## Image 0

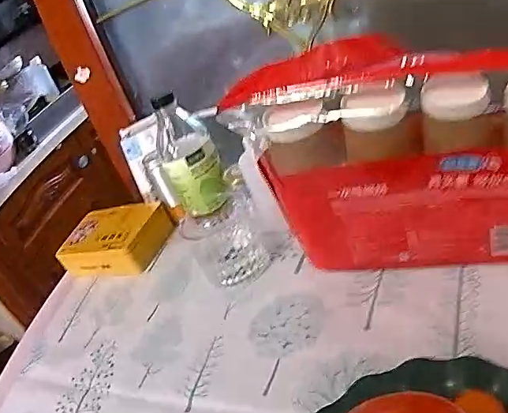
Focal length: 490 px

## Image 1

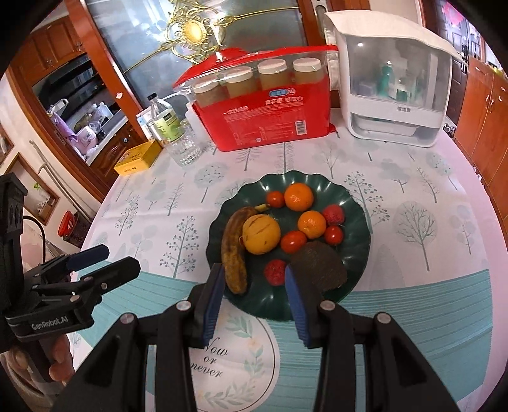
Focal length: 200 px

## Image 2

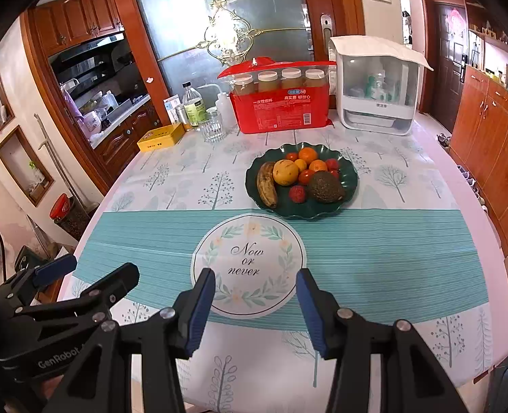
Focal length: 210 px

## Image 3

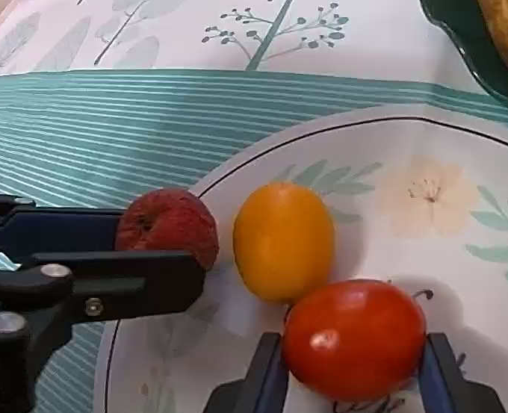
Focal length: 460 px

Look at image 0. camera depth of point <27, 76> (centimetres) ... 163
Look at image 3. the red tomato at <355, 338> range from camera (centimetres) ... 10
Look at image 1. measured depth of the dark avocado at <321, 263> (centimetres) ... 20
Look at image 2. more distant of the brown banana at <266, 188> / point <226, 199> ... point <226, 199>
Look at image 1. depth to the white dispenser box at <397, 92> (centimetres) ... 24
